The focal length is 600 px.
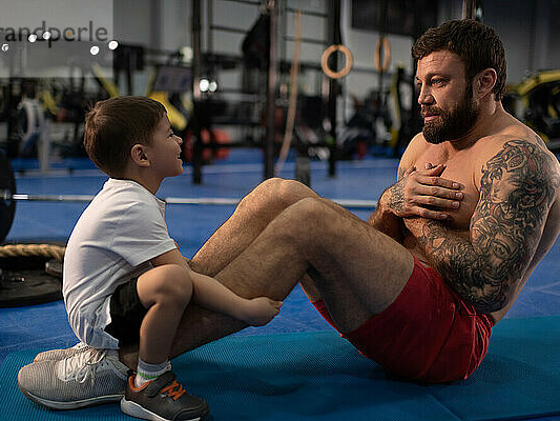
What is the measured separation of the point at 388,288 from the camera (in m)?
1.24

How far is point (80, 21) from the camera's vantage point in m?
4.84

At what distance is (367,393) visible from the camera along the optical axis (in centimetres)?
137

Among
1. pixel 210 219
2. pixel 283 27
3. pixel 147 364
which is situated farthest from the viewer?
pixel 283 27

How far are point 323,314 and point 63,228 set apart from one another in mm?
2430

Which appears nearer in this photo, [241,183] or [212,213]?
[212,213]

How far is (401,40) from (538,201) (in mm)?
12225

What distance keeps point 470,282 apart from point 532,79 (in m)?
6.65

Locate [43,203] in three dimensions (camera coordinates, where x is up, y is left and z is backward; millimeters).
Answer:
(53, 1833, -4591)

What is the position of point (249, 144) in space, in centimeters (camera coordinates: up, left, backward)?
(73, 34, -660)

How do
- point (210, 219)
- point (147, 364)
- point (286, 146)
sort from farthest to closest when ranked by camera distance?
1. point (286, 146)
2. point (210, 219)
3. point (147, 364)

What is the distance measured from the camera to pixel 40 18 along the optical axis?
4459 mm

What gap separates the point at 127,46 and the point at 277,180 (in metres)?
6.07

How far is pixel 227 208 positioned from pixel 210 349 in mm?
2820

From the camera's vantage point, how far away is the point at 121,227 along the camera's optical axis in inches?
46.4

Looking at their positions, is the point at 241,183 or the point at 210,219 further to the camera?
the point at 241,183

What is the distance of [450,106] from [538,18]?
20.2 feet

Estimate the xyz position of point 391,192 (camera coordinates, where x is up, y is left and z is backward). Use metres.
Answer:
(0.05, -0.29, -1.53)

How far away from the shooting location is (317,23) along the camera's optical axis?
1170 centimetres

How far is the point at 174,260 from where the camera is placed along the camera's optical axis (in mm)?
1207

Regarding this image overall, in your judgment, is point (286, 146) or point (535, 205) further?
point (286, 146)

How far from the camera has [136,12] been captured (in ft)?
33.8

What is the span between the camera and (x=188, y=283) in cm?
115
